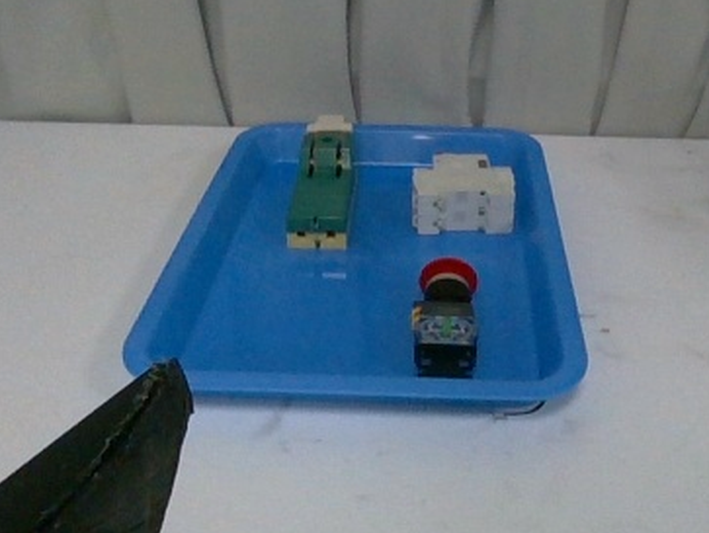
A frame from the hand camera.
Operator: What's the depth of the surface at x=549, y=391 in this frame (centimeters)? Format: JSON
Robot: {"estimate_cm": 41.3}
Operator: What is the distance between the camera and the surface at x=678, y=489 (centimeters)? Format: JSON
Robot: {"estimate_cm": 39.5}
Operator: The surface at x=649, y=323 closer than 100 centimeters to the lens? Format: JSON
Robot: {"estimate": true}
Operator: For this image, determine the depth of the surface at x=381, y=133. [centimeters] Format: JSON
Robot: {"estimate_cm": 66.9}
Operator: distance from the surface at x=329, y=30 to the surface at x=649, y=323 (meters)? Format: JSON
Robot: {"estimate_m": 0.362}
